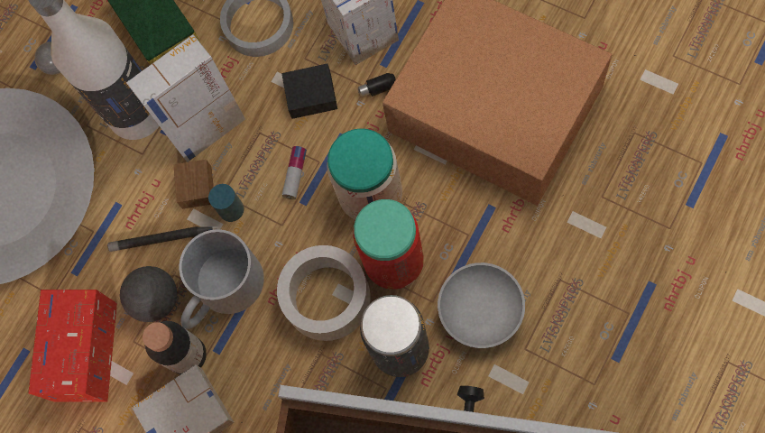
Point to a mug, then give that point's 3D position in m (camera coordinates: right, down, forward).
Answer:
[218, 275], at (-0.200, 0.072, 1.241)

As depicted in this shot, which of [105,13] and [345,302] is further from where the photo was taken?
[105,13]

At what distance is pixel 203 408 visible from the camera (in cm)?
116.8

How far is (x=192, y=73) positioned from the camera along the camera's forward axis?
113.7 centimetres

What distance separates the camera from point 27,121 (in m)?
1.321

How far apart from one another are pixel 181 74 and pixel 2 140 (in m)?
0.337

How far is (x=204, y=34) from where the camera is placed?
134.7cm

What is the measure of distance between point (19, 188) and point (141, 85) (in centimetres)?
28.1

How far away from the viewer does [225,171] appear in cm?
128.6

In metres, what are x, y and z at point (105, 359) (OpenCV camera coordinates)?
(-0.328, 0.169, 1.205)

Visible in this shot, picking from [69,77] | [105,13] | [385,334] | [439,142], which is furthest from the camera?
[105,13]

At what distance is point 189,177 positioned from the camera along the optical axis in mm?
1259

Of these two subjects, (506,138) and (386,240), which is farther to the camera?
(506,138)

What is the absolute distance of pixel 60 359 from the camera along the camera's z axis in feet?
3.786

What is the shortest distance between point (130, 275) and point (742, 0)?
0.836 meters

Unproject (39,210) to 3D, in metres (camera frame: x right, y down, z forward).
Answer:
(-0.435, -0.007, 1.287)

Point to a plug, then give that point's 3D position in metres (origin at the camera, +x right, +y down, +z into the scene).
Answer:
(377,85), at (-0.006, -0.165, 1.281)

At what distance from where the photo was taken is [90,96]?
118.5 centimetres

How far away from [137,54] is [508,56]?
49.6 cm
